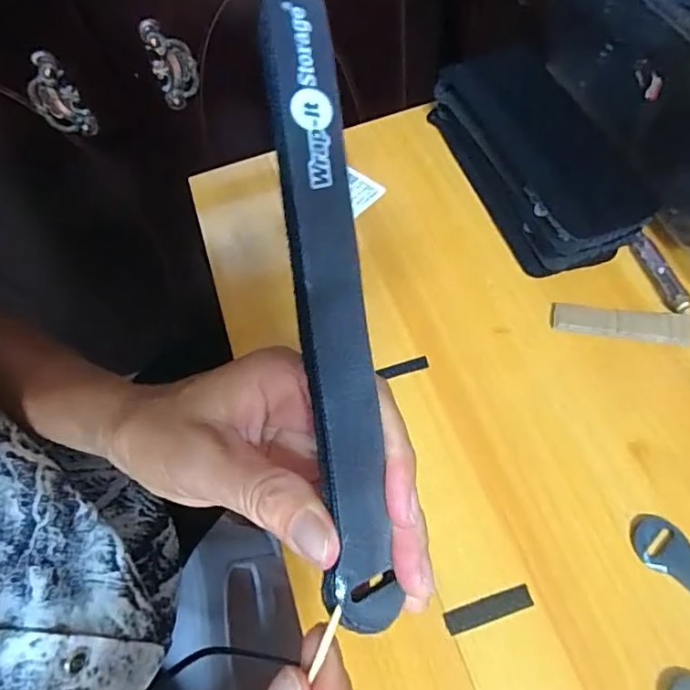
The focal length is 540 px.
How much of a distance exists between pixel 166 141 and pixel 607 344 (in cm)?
48.6

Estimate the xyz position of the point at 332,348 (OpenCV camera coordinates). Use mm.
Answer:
(-4, 1, 163)

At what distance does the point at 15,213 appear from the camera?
2.097 feet

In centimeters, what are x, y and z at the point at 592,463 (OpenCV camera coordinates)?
(14.6, 6.9, 32.9)

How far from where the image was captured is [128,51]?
0.495 meters

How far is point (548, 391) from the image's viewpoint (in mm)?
354

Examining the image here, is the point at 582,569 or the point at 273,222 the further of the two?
the point at 273,222

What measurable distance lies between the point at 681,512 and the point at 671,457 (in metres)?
0.032

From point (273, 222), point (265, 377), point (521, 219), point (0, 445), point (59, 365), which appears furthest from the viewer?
point (273, 222)

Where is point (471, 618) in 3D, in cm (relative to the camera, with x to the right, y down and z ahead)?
(6.6, 14.3, 29.5)

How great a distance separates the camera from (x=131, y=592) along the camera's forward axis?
30.8cm

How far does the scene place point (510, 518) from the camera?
316 millimetres

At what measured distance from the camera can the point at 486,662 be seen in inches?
11.27

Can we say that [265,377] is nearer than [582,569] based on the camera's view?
Yes

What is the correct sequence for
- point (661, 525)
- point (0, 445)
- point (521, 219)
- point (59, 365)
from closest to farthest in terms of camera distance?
point (0, 445)
point (59, 365)
point (661, 525)
point (521, 219)

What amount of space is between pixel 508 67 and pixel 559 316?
21.7 centimetres

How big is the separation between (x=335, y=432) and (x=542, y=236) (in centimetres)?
28.7

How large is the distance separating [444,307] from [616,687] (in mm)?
233

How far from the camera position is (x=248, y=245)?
2.225ft

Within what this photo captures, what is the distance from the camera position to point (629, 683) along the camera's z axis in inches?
10.85

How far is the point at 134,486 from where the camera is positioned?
389 millimetres

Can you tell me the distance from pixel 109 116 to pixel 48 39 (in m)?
0.092
